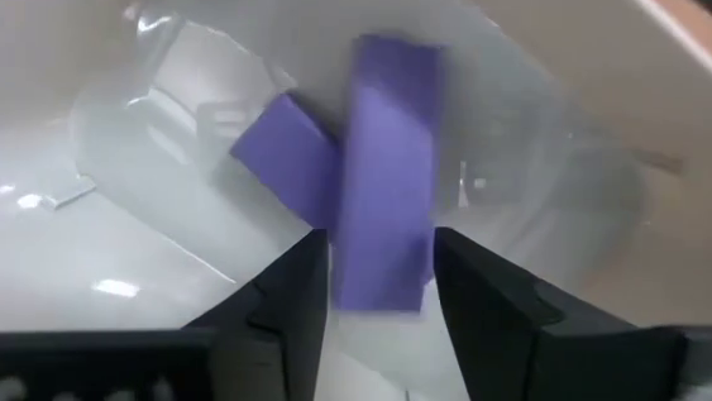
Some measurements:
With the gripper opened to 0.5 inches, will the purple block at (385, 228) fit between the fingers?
no
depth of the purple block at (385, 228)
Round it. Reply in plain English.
Estimated at 4 inches.
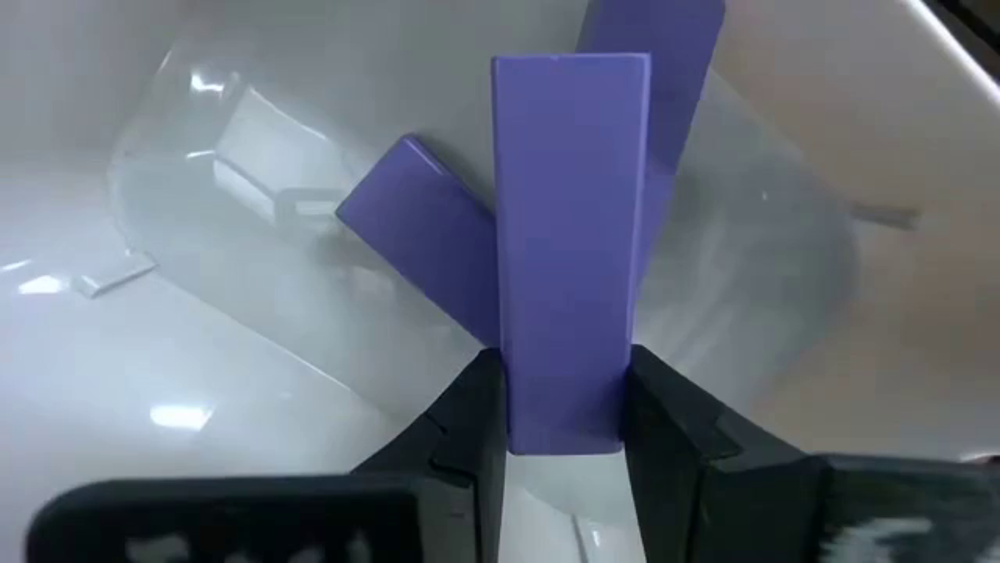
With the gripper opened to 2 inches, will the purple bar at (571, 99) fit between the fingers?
yes
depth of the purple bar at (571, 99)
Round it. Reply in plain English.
Estimated at 3 inches.
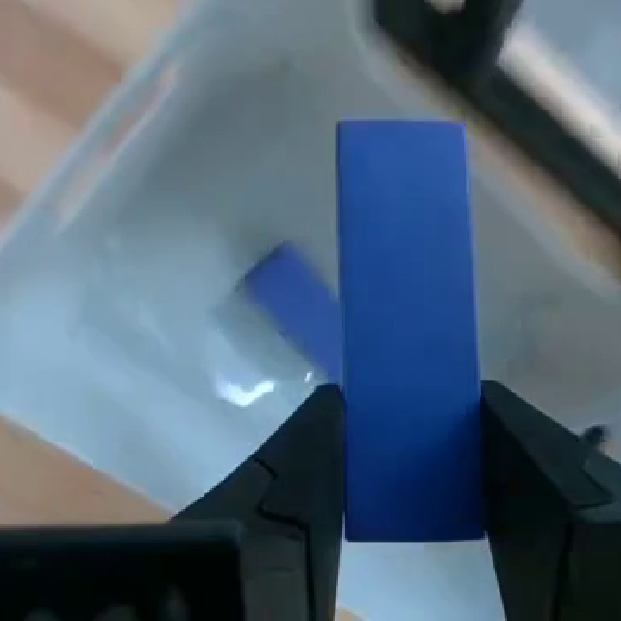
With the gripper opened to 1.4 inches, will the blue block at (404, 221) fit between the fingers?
yes
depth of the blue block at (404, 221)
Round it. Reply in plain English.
Estimated at 4 inches.
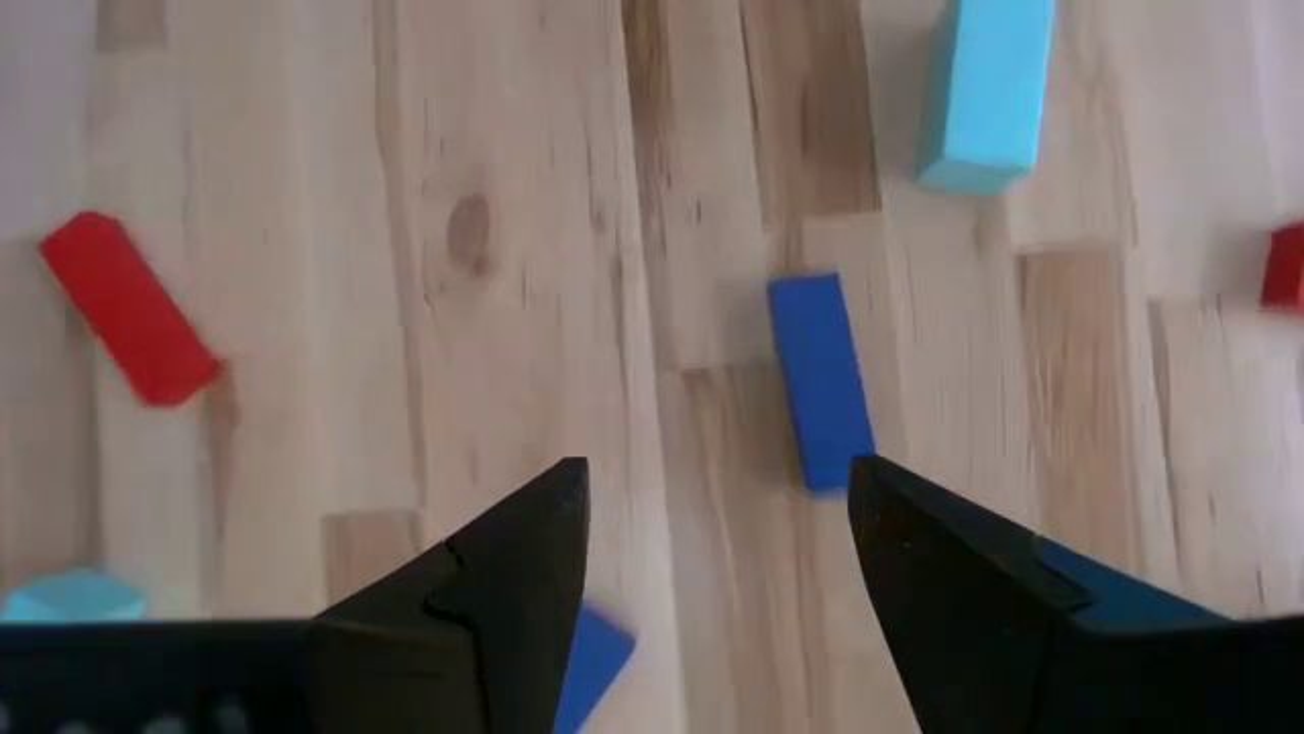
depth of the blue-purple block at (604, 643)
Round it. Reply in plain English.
Estimated at 9 inches.
